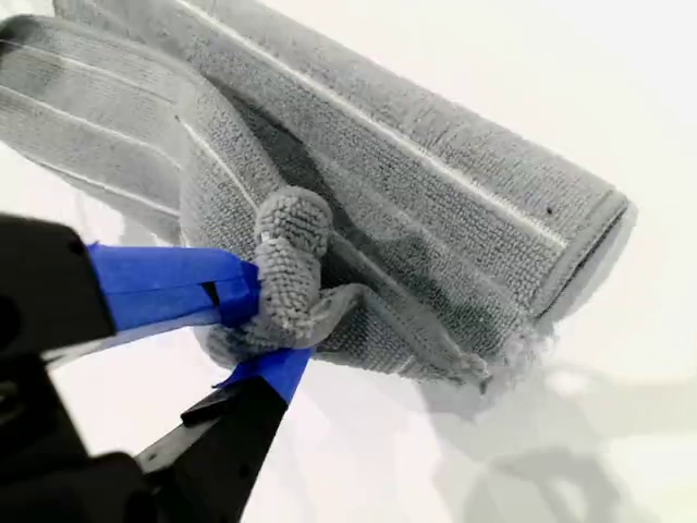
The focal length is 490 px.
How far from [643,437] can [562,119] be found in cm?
10.4

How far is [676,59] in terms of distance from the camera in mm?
144

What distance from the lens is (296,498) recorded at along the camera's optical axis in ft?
0.75

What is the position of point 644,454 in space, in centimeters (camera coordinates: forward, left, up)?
(15.3, -9.1, -6.0)

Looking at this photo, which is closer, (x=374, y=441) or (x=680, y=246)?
(x=680, y=246)

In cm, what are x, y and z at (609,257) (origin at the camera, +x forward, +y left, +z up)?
(15.7, -8.1, 0.1)

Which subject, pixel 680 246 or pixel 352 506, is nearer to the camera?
pixel 680 246

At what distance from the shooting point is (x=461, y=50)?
0.18m

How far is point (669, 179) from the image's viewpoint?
5.80 inches

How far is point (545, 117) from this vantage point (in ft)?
0.54

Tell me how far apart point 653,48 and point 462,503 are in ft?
0.55

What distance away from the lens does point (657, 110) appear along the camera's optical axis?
0.488 ft

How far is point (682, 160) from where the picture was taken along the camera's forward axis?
14.5 cm

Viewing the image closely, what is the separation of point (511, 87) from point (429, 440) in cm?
13.4

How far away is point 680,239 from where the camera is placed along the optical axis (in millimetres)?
147
